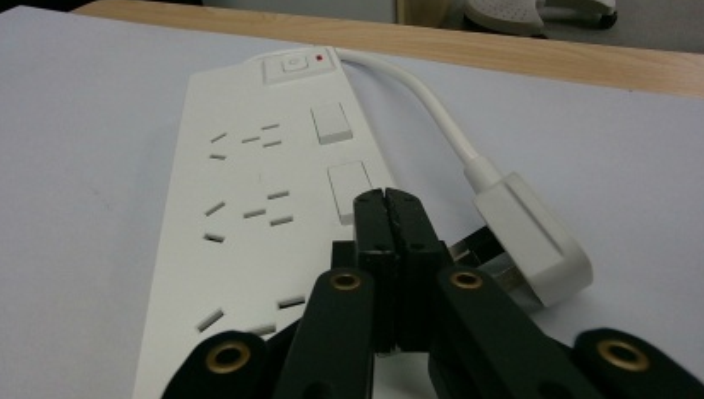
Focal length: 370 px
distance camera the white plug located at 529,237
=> Somewhere near 10.2cm.
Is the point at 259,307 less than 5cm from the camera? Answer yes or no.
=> no
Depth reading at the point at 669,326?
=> About 11.3cm from the camera.
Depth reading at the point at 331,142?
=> The camera is 15.2cm from the point at 331,142.
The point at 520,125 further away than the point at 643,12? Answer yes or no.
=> no
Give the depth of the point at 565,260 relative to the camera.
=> Around 9.6cm.
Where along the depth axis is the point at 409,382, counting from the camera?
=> Depth: 8.2cm.
